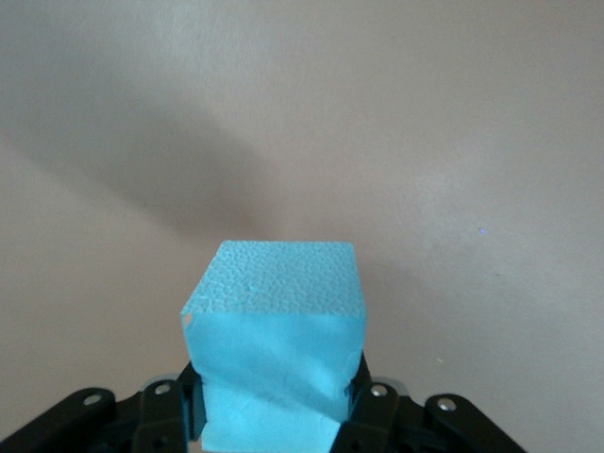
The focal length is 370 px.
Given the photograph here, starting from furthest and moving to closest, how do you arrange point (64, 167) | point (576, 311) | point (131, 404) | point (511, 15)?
point (576, 311), point (64, 167), point (511, 15), point (131, 404)

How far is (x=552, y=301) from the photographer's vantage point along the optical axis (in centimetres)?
29.5

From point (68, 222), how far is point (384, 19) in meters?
0.275

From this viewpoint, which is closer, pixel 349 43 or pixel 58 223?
pixel 349 43

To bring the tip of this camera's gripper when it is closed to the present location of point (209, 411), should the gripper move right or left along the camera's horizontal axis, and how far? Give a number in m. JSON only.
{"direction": "left", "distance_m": 0.023}

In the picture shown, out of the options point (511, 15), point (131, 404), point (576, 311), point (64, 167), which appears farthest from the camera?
point (576, 311)

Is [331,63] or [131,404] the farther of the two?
[331,63]

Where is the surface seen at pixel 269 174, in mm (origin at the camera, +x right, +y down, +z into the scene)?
(-26, -42, 271)

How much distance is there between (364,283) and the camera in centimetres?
29.2

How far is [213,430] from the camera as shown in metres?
0.130

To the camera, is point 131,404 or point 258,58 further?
point 258,58

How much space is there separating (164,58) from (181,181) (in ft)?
0.281

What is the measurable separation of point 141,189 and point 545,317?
339 millimetres

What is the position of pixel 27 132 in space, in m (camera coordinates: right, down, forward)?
(-0.202, -0.071, 0.264)

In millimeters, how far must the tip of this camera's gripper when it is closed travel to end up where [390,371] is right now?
180

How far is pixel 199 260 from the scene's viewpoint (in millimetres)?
288

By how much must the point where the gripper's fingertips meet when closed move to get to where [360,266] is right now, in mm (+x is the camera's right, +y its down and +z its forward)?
(54, -34, 124)

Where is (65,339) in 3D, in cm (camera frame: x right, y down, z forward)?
(-20.3, 9.2, 30.8)

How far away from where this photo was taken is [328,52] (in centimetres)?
24.9

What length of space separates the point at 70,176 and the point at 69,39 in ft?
0.309

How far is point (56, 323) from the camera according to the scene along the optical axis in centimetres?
30.4

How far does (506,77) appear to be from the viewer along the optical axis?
0.252 m

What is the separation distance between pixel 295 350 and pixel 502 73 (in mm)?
244

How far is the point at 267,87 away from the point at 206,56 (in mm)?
46

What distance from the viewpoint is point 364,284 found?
11.52 inches

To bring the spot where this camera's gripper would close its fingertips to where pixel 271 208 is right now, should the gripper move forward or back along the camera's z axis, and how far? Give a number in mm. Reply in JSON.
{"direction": "forward", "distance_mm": 113}

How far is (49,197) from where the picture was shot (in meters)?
0.276
